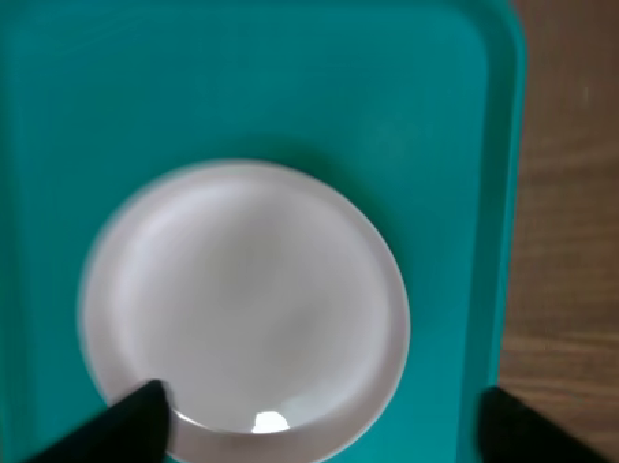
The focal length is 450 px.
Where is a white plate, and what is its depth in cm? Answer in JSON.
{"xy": [245, 299], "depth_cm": 26.9}
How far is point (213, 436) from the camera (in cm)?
28.3
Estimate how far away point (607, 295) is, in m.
0.278
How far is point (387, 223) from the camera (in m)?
0.270
